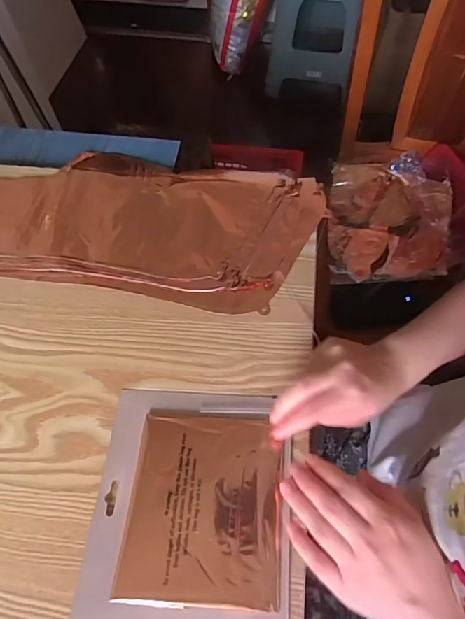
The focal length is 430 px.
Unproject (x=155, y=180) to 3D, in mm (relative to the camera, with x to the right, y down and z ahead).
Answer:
(-101, -170, 572)

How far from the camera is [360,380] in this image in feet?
1.162

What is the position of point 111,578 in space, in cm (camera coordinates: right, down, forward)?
(-9.5, 21.1, 34.6)

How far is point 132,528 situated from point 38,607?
0.089 metres

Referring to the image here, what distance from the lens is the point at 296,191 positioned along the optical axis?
539 mm

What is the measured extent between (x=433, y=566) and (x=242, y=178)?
459mm

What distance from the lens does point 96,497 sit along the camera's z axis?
1.255 feet

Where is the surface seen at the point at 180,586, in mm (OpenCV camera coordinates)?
(-41, 216, 342)

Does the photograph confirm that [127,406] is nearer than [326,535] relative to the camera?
No

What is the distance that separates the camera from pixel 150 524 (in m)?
0.361

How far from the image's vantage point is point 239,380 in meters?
0.428

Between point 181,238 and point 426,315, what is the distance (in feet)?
0.913

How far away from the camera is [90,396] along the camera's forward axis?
42.7 centimetres

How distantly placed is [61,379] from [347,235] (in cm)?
67.8

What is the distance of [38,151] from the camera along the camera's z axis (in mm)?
619

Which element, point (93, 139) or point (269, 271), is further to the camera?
point (93, 139)

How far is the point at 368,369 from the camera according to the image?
0.365m

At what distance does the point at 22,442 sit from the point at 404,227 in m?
0.824

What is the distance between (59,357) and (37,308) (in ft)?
0.222

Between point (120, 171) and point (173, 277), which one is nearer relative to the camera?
point (173, 277)

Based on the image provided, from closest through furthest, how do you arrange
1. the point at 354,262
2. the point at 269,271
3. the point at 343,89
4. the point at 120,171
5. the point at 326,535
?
1. the point at 326,535
2. the point at 269,271
3. the point at 120,171
4. the point at 354,262
5. the point at 343,89

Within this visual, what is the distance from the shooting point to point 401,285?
2.754 feet

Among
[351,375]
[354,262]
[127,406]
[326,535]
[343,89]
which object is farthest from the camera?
[343,89]
